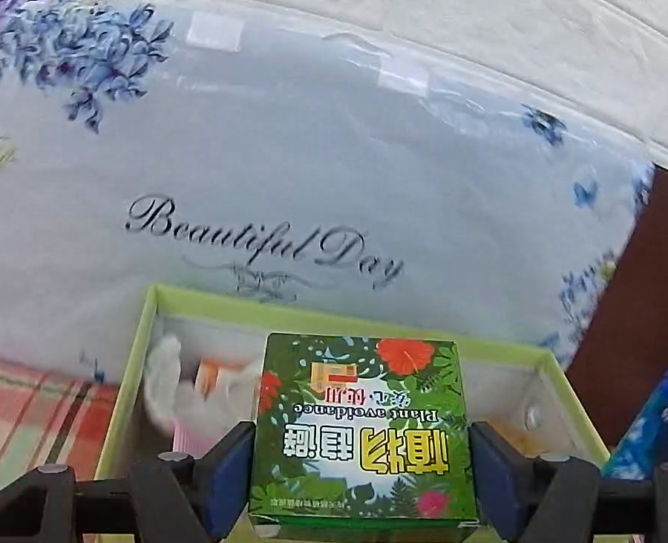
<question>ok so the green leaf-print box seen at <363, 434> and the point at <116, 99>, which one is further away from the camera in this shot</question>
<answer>The point at <116, 99></answer>
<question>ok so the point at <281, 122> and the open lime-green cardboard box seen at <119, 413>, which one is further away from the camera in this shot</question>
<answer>The point at <281, 122></answer>
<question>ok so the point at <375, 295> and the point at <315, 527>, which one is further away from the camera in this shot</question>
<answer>The point at <375, 295></answer>
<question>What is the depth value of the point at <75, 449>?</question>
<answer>Approximately 30.5 centimetres</answer>
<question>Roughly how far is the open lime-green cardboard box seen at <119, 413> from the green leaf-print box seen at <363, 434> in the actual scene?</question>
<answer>Approximately 14.3 centimetres</answer>
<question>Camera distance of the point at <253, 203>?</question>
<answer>Approximately 32.0 centimetres</answer>
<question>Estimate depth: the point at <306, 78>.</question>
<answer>Approximately 29.0 centimetres</answer>
